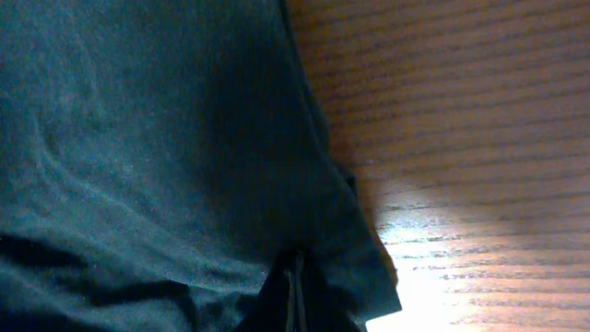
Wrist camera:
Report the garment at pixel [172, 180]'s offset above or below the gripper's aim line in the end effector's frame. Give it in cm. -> 2.7 centimetres up
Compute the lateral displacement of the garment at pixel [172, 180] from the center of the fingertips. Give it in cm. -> 3.8 centimetres to the left
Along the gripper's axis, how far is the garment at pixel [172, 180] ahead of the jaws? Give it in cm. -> around 1.3 centimetres
